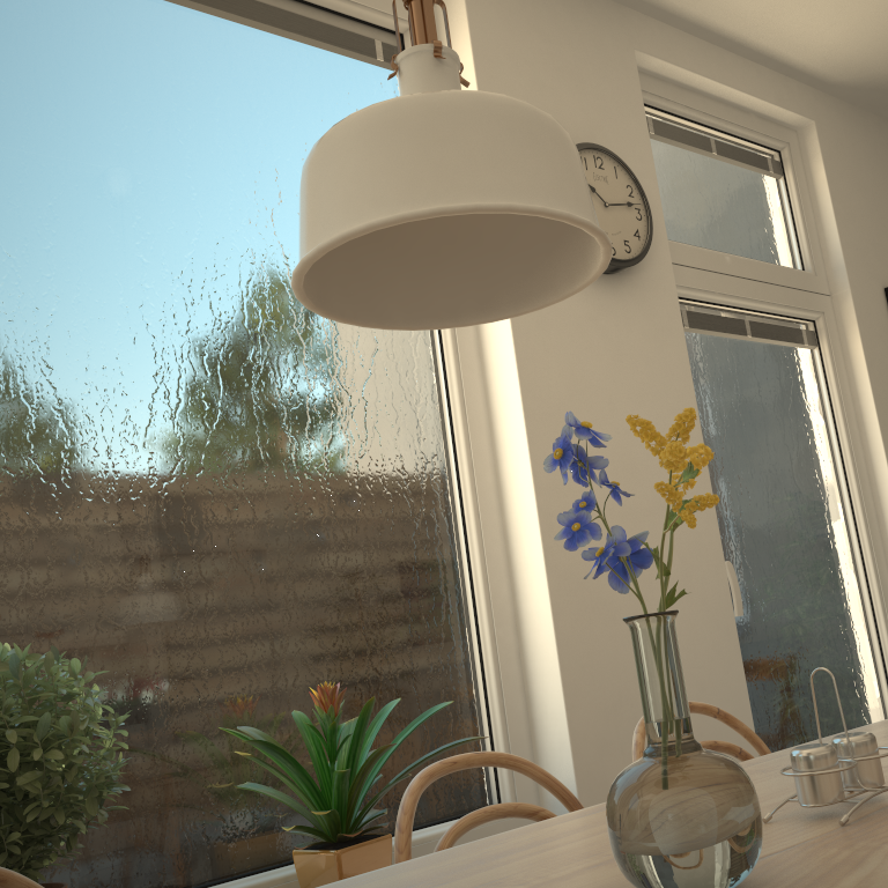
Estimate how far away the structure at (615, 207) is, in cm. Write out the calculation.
Endpoints: (594, 143), (622, 269)
True size ≈ 36.3 cm
Apparent size = sqrt((622 - 594)^2 + (269 - 143)^2) = 129 px
Focal length ≈ 1030 px
Depth = focal length * true size / apparent size = 1030 * 36.3 / 129 = 289.8 cm
